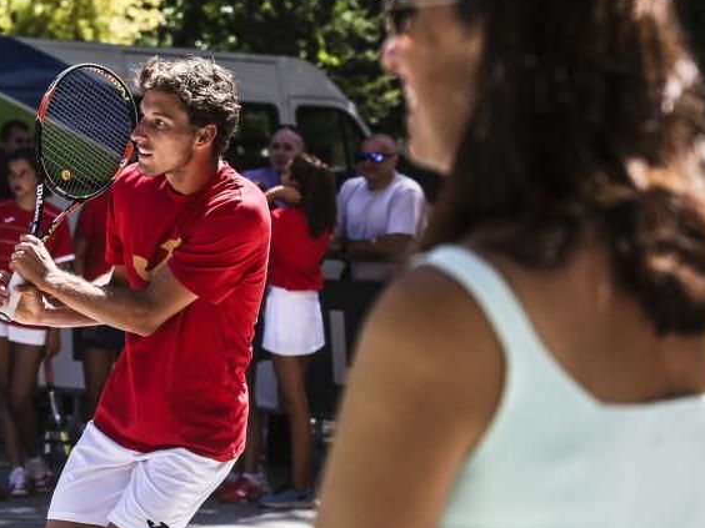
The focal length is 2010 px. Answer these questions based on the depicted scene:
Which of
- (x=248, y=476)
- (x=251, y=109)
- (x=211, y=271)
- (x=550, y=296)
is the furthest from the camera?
(x=251, y=109)

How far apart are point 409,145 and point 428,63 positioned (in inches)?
7.0

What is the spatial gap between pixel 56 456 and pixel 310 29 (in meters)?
24.4

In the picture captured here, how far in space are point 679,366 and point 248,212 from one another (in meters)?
3.82

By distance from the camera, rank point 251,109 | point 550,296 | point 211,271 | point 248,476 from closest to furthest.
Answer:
point 550,296 → point 211,271 → point 248,476 → point 251,109

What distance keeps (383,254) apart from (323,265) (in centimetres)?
45

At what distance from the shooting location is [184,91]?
5.79 meters

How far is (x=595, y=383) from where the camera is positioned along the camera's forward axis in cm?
189

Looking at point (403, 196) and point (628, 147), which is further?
point (403, 196)

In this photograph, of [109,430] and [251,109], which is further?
[251,109]

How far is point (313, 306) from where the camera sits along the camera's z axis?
38.0 ft

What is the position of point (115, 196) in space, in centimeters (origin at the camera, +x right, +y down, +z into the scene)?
(-71, -20, 598)

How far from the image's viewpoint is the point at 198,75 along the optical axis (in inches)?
230

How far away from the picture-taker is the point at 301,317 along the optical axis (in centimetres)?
1153

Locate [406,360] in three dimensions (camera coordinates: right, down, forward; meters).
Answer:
(0.05, 0.09, 1.80)

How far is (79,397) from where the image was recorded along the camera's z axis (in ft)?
44.5

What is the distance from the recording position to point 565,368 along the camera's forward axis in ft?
6.10

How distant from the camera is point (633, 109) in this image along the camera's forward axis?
1.97 meters

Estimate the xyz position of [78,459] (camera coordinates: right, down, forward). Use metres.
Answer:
(-0.76, 0.54, 5.56)

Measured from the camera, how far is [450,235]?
6.38 feet

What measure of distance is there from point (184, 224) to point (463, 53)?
151 inches

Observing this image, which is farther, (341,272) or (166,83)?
(341,272)

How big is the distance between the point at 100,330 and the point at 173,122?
21.8 feet
